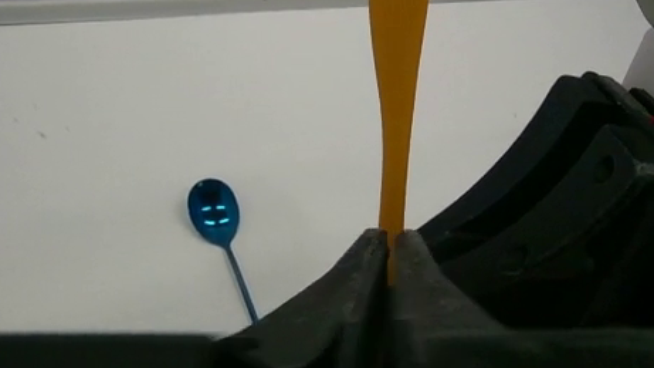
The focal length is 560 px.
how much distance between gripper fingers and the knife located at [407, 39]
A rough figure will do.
It's 5 centimeters.
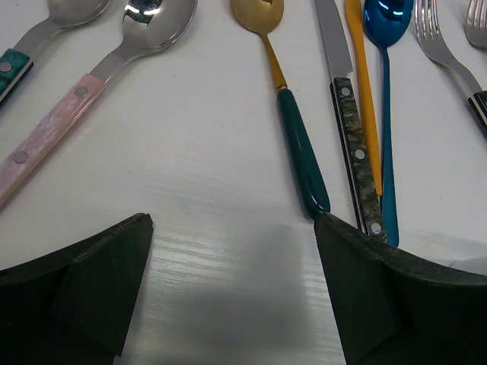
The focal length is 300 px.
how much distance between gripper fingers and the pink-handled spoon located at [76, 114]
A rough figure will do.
It's 10 centimeters.
